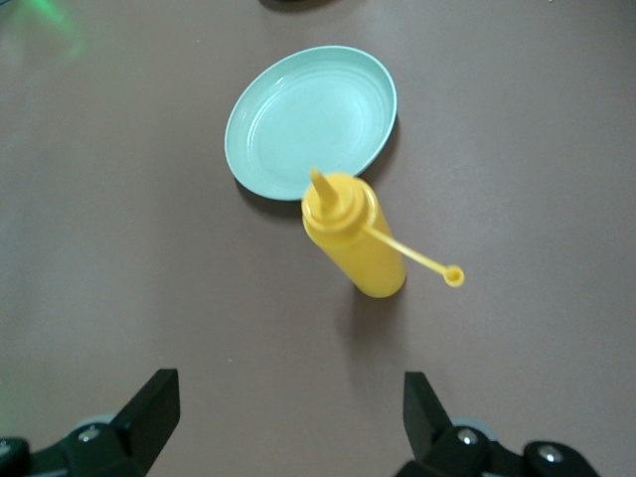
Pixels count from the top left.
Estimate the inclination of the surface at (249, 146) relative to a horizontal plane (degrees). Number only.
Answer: 25
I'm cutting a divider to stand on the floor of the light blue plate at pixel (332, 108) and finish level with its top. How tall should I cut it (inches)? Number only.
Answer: 0.8
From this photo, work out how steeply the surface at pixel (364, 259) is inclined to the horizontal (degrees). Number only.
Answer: 90
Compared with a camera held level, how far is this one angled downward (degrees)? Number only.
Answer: 61
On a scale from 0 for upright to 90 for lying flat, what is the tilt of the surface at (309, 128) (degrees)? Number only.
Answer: 89
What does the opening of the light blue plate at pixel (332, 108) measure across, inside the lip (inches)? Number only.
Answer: 7.4
